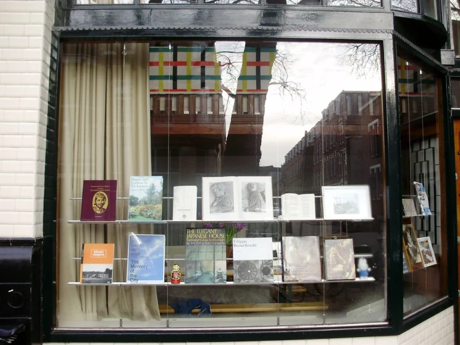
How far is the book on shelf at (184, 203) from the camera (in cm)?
334.6
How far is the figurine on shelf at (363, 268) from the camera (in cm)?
327.0
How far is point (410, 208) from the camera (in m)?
3.65
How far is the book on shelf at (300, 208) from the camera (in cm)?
347.3
